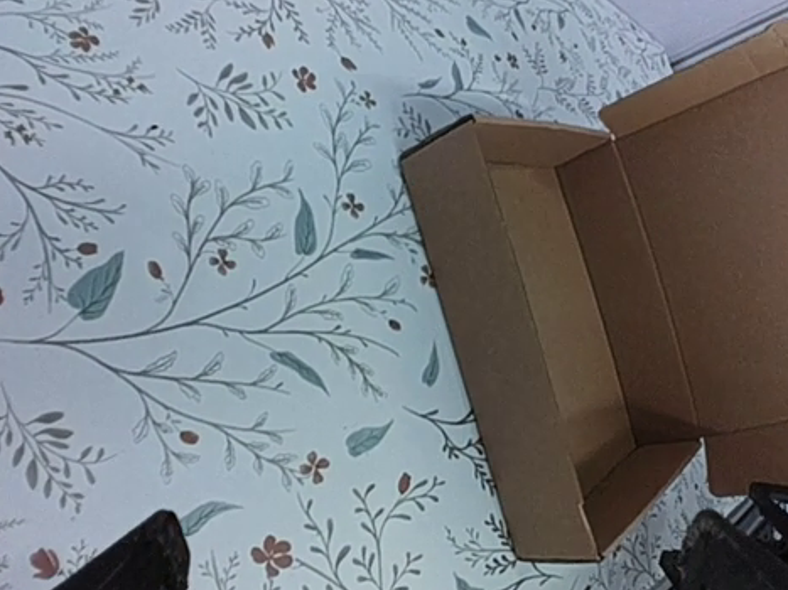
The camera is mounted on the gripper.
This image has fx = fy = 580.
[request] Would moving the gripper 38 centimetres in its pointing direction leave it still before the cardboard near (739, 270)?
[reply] No
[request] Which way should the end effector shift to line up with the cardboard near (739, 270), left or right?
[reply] right
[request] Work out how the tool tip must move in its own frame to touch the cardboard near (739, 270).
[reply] Right by 21.1 centimetres; down by 7.2 centimetres; forward by 26.2 centimetres
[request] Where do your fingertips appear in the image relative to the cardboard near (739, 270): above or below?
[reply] Below
